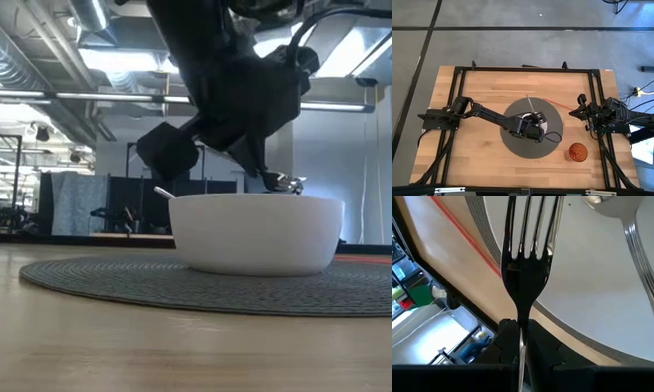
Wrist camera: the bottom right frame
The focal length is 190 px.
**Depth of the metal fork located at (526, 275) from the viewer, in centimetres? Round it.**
10 cm

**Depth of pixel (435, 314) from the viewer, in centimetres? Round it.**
382 cm

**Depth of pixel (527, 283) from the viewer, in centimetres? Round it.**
10 cm

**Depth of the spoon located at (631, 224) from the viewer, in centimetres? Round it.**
14 cm

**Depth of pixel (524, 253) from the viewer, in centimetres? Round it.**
10 cm

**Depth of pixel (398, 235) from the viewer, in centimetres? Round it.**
49 cm

